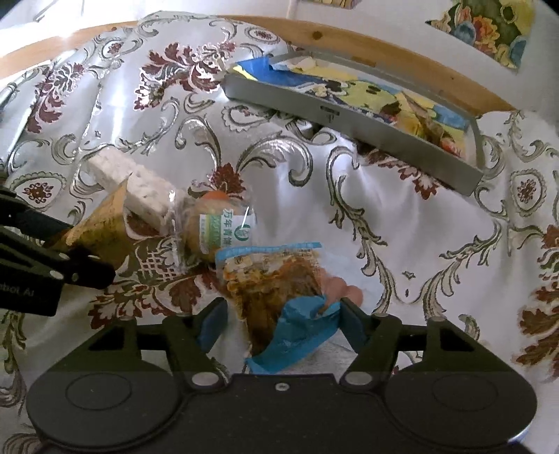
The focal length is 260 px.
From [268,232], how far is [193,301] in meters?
0.097

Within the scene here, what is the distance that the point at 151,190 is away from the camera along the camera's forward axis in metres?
0.211

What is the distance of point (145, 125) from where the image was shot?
0.894 ft

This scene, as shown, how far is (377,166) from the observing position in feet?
0.780

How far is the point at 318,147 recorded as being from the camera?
21.3 centimetres

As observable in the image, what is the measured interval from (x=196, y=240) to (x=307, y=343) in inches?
4.35

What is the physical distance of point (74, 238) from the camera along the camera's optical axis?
113 millimetres

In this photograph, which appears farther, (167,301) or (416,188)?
(416,188)

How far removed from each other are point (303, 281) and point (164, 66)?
383 mm

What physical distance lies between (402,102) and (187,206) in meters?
0.373

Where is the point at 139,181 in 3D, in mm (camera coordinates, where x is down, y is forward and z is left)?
(-56, 213, 133)

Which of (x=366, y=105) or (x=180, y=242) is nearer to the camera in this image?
(x=180, y=242)

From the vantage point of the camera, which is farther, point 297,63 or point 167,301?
point 297,63

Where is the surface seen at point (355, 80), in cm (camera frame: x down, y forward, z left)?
(-30.3, 41.2, -13.7)

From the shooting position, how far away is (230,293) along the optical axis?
0.153 meters

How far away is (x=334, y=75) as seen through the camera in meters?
0.416

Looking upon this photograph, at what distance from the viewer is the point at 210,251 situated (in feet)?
0.626
